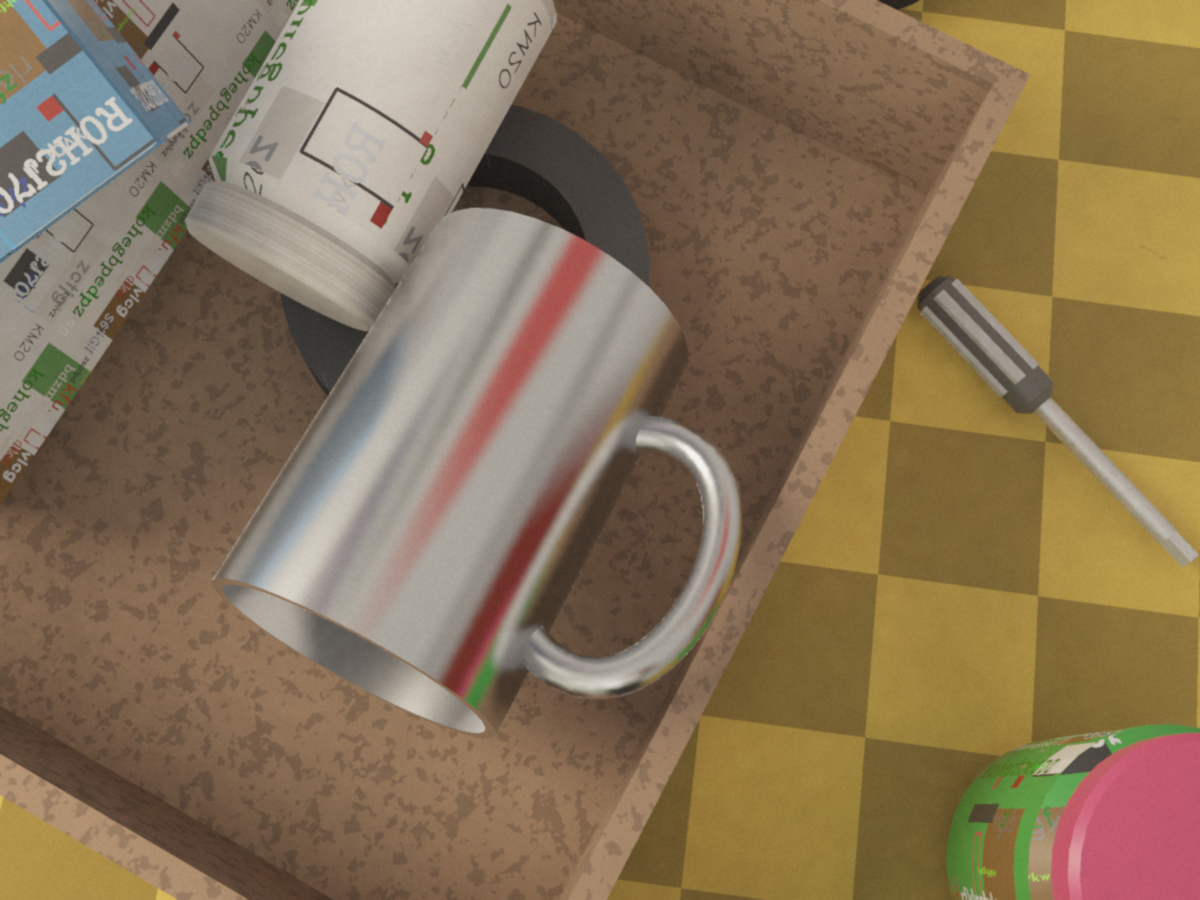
How much distance separates the camera from the spot at [362, 185]?
The camera is 35.2 centimetres from the spot at [362, 185].
is the camera less than 50 centimetres away from the mug at [482, 480]
True or false?
true
How far off is the jar at [362, 142] from whoever took this picture?
Somewhere near 35.1 centimetres.
How far from the camera would you say the spot at [446, 154] is?
It's about 36.5 centimetres away.
please estimate depth for the screwdriver at [1034, 396]
Close to 41.9 centimetres.
the spot at [247, 333] further from lens than the spot at [537, 308]
True or false?
true
i need the depth for the spot at [588, 839]
Estimated at 39.2 centimetres.
Please tell me the depth of the spot at [175, 309] as seen from the camera.
Roughly 43.1 centimetres.
